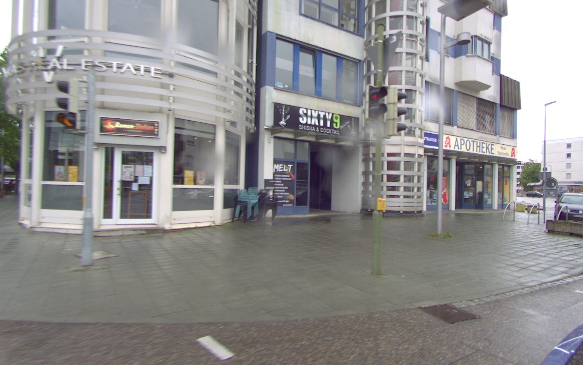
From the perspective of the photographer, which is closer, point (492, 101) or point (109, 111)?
point (109, 111)

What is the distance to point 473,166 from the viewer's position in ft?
85.6

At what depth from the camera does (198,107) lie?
9787mm

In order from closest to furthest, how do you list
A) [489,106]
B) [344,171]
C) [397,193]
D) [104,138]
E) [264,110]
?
[104,138] < [264,110] < [397,193] < [344,171] < [489,106]

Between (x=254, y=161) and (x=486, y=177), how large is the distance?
17.3m

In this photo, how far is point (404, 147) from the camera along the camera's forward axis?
1433cm

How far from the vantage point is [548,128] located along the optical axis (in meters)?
25.9

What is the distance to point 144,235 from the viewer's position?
8.88 m

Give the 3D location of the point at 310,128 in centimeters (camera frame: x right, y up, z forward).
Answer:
(79, 215, 1392)

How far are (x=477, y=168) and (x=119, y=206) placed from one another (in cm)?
2123

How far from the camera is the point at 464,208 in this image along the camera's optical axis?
21.2 metres

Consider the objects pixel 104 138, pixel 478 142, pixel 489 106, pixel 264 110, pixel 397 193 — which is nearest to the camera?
pixel 104 138

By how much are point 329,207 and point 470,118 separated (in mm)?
10906

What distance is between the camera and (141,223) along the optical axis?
9486mm

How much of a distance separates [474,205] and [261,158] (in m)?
16.3

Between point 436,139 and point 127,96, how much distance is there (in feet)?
51.0

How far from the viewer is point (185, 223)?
10.1m

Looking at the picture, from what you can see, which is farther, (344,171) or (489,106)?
(489,106)

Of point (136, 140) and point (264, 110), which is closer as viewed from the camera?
point (136, 140)

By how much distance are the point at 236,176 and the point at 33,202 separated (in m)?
6.43

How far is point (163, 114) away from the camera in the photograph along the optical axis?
9438 millimetres

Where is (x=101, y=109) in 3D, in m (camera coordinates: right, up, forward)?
(-5.04, 1.86, 8.97)

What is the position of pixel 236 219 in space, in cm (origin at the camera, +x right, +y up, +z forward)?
(-198, -127, 1210)
